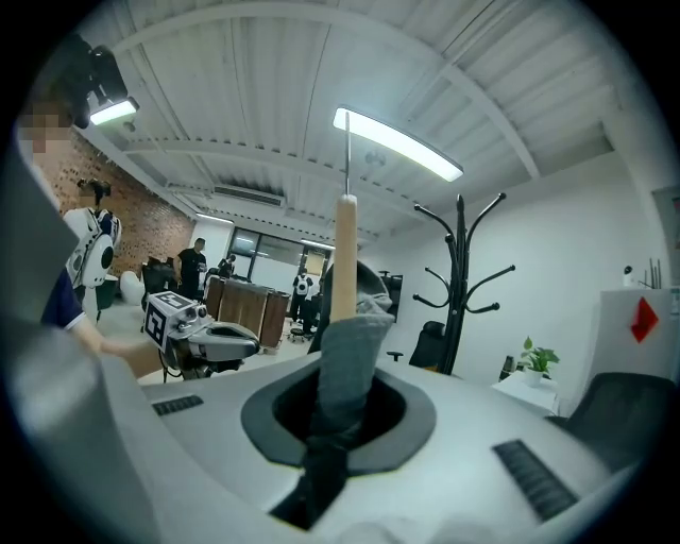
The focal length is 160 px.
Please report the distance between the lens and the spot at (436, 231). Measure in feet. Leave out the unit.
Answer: 7.2
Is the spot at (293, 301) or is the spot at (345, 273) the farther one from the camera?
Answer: spot at (293, 301)
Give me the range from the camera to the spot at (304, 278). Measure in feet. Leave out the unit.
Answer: 15.0
